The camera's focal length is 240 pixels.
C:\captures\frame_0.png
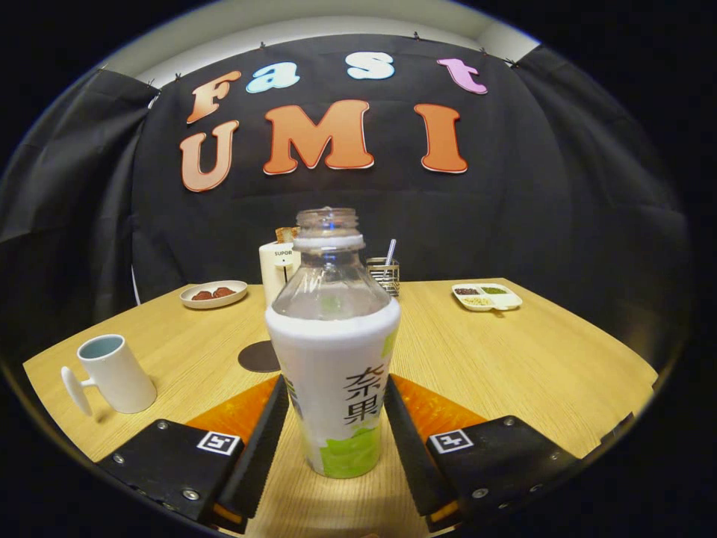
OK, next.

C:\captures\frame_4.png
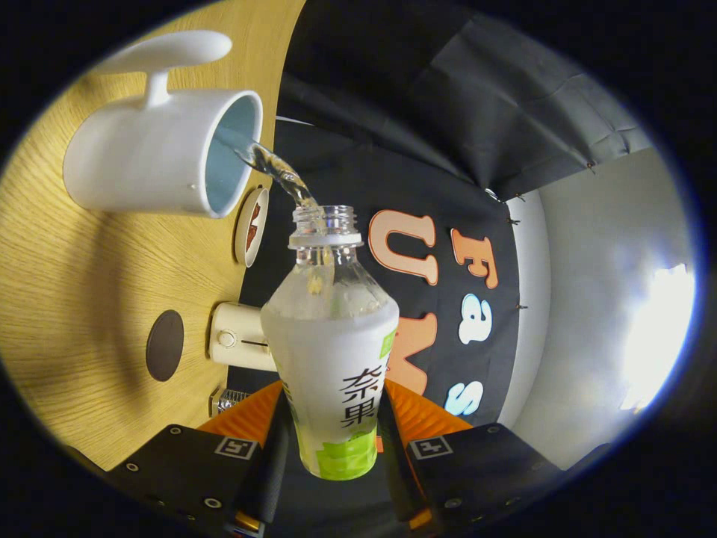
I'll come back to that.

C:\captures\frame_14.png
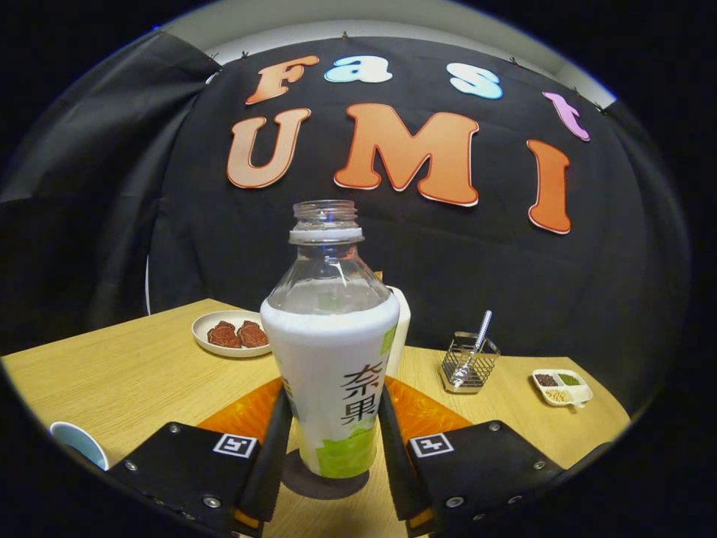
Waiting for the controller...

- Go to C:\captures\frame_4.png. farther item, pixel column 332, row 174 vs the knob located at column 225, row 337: pixel column 332, row 174
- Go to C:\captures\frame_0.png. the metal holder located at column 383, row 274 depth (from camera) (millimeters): 527
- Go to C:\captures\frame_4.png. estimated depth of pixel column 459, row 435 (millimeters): 65
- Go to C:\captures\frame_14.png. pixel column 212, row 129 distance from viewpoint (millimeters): 624
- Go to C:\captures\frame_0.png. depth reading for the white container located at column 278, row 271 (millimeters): 442
